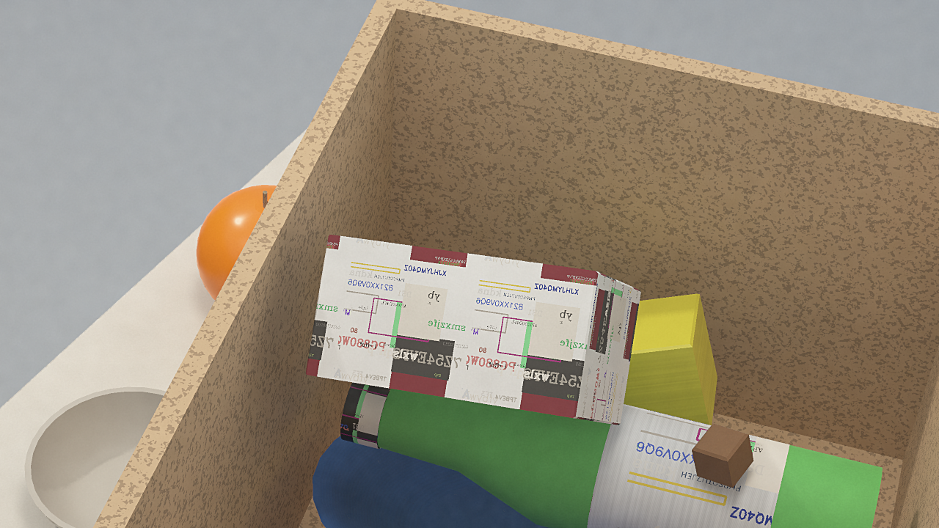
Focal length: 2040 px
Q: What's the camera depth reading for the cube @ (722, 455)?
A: 0.833m
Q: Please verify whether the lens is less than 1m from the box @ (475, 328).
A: yes
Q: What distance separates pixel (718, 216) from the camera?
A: 0.972m
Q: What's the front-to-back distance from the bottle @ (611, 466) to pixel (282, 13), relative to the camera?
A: 1.545m
